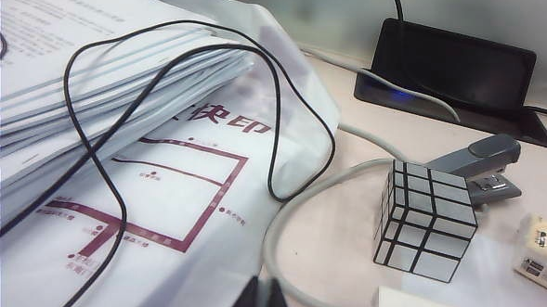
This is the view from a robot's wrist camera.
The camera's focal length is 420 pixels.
The distance separating the grey stapler at 480,163 from the fingertips is 323 millimetres.
